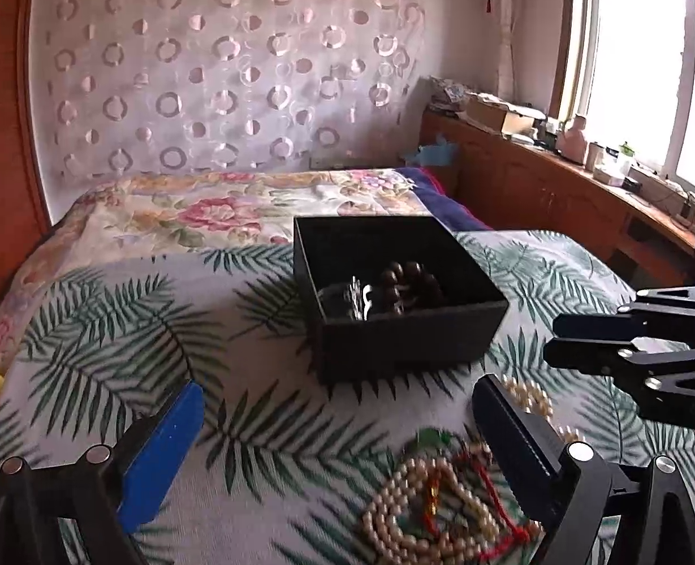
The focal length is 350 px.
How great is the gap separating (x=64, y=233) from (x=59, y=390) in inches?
36.62

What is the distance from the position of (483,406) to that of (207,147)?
2062 millimetres

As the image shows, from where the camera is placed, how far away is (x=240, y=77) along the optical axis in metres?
1.628

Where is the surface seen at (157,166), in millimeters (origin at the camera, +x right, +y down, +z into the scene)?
(-1104, -679, 1732)

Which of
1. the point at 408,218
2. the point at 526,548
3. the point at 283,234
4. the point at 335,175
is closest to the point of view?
the point at 526,548

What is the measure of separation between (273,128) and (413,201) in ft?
3.577

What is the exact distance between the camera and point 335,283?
30.3 centimetres

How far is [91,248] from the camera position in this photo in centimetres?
73.2

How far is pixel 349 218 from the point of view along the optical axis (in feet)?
0.938

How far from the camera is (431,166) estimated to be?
1818mm

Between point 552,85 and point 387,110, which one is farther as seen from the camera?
point 387,110

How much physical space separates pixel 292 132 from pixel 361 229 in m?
1.870

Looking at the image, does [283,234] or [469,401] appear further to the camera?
[283,234]

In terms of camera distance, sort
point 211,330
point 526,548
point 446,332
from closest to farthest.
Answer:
point 526,548, point 446,332, point 211,330

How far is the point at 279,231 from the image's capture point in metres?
0.960

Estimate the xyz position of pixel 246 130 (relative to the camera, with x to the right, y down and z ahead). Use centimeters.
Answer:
(-58.3, -88.4, 182.3)

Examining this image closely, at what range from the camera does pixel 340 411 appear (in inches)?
7.90

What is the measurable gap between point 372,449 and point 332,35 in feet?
6.906

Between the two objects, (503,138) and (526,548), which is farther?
(503,138)

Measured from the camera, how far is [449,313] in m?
0.200

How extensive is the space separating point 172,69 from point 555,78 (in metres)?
2.150

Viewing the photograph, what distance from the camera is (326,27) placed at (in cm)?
159.7

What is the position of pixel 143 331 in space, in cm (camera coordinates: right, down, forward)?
(-15.5, 3.7, 23.2)
